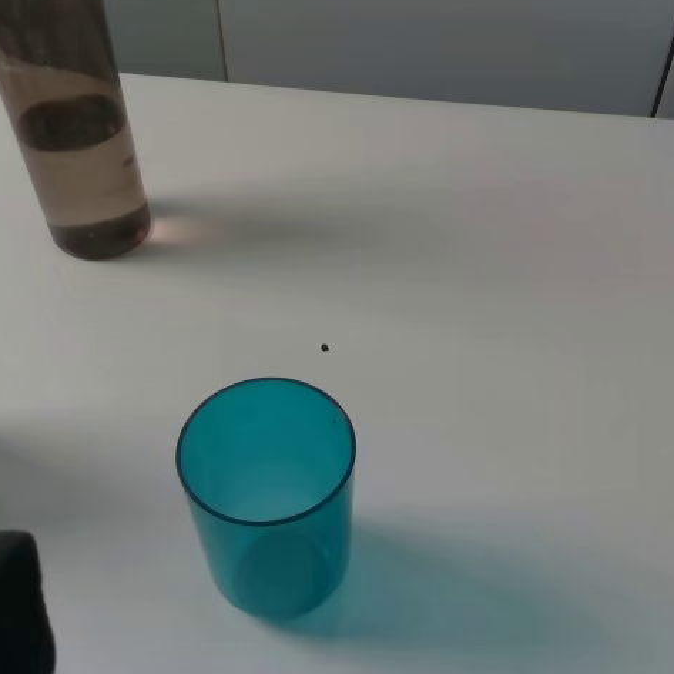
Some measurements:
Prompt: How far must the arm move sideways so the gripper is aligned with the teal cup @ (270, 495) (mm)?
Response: 34 mm left.

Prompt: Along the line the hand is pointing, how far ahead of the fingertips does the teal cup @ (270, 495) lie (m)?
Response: About 0.252 m.

